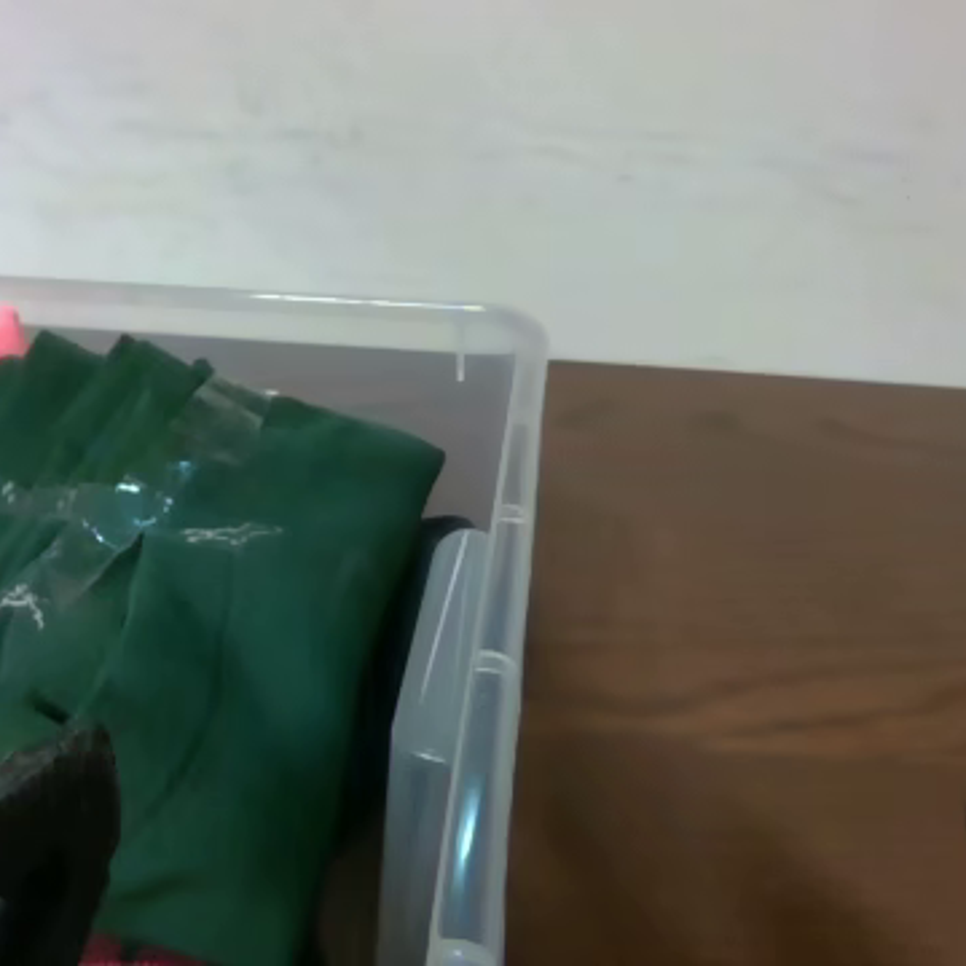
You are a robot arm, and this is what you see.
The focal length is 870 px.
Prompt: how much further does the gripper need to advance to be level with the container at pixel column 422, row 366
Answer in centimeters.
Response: about 24.2 centimeters

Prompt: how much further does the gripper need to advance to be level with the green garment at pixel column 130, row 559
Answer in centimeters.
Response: about 9.3 centimeters

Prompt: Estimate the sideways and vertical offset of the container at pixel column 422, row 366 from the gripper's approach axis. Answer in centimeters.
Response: left: 4.6 centimeters / down: 2.6 centimeters

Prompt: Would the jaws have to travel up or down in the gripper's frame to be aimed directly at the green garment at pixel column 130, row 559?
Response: down

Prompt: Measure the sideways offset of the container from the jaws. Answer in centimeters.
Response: left: 4.6 centimeters

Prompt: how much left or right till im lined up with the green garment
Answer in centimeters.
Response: left: 9.0 centimeters

